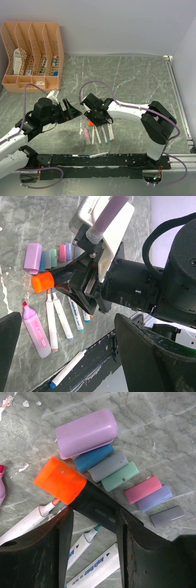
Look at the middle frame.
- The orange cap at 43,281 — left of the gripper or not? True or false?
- true
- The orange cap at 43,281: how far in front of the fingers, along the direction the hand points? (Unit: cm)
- 10.6cm
